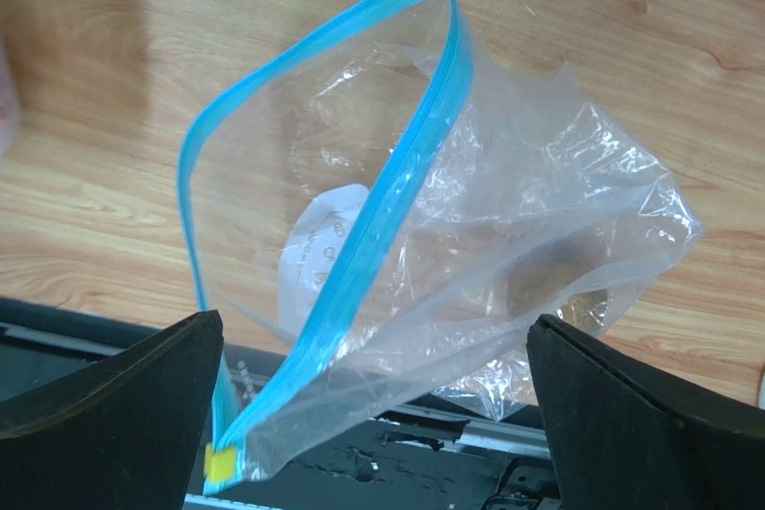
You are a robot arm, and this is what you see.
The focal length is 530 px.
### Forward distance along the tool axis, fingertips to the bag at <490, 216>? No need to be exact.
That'd be 14 centimetres.

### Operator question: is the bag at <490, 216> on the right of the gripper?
yes

